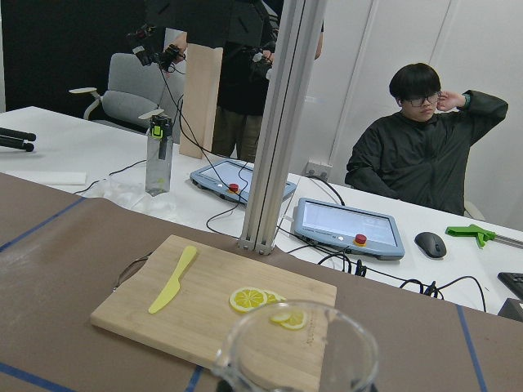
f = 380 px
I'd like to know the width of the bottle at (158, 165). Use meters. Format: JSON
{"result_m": 0.067}

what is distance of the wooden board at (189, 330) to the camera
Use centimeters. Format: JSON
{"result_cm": 53.4}

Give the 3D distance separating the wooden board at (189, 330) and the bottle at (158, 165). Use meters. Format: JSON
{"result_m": 0.617}

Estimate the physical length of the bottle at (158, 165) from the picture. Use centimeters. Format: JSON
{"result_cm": 22.3}

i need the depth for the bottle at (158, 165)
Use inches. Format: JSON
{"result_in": 41.5}

